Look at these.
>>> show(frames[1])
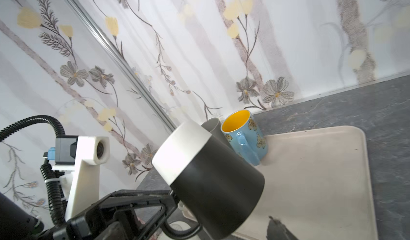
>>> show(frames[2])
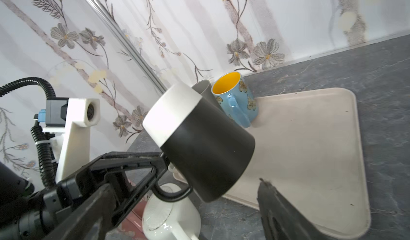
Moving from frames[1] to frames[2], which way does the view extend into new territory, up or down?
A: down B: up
A
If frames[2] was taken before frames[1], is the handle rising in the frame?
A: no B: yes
A
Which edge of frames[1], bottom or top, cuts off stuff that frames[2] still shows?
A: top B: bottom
B
